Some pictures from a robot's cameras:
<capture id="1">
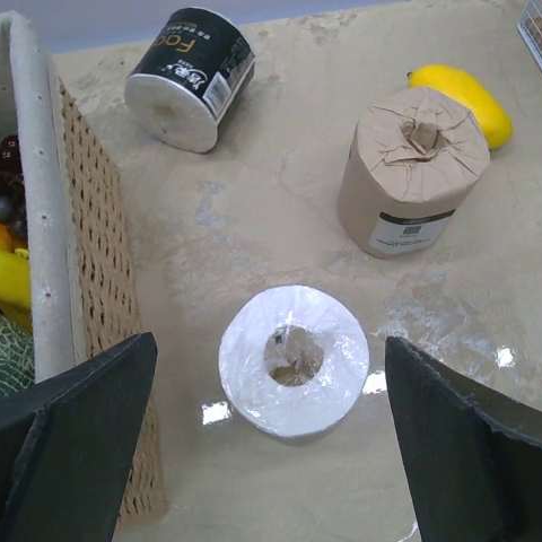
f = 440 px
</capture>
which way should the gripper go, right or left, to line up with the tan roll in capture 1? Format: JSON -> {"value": "right"}
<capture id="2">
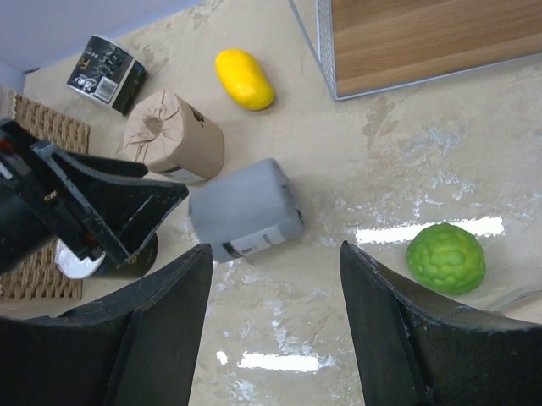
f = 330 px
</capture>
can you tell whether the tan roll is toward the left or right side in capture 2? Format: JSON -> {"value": "left"}
